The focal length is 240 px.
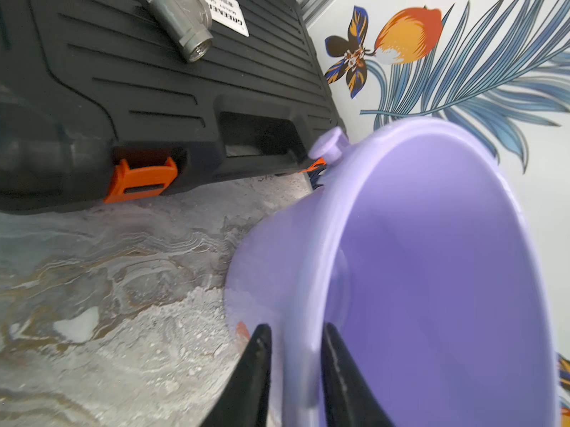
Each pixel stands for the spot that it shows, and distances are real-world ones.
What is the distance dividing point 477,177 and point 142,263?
23.0 centimetres

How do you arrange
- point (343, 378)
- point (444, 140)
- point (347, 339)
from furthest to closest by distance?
point (347, 339) > point (444, 140) > point (343, 378)

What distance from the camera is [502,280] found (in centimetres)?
15.0

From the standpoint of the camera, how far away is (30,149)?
0.10 metres

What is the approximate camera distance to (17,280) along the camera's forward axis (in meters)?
0.14

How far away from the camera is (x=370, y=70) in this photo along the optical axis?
38.1cm

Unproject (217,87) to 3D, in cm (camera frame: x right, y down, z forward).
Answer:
(-5.3, -9.4, 18.9)

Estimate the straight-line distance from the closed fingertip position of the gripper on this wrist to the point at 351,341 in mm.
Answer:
139

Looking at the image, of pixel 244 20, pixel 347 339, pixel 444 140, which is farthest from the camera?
pixel 244 20

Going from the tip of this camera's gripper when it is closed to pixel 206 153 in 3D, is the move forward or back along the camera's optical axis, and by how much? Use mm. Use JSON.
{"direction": "forward", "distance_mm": 76}

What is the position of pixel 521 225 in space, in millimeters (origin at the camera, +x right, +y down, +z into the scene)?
(147, 7, 140)

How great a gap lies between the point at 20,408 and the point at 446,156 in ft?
0.82

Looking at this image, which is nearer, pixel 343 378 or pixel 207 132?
pixel 343 378

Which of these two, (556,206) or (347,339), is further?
(556,206)

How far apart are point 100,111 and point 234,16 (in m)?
0.18

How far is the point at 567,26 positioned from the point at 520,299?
12.32 inches

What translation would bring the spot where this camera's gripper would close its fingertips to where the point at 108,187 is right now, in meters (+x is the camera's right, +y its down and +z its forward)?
(-0.107, -0.060, 0.046)

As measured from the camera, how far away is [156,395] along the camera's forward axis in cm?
17.4

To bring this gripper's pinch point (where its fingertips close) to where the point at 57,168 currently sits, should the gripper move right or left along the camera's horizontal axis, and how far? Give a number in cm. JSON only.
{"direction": "left", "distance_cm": 10.8}

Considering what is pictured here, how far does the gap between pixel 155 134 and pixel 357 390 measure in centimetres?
15.2

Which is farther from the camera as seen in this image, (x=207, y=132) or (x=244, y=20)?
(x=244, y=20)

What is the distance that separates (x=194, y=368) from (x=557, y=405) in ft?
0.76

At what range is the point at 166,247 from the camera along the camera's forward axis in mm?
200

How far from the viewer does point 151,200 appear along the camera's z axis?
0.20m

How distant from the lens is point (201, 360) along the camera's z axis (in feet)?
0.65

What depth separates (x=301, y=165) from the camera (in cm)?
28.0

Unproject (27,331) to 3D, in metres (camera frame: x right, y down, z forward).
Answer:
(-0.138, 0.060, 0.141)
